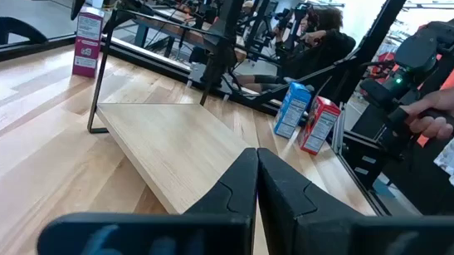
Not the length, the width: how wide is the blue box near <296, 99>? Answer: roughly 5.4 centimetres
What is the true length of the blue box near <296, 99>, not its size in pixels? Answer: About 13.4 centimetres, I think.
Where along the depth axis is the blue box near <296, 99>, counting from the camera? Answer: It's about 63.9 centimetres away.
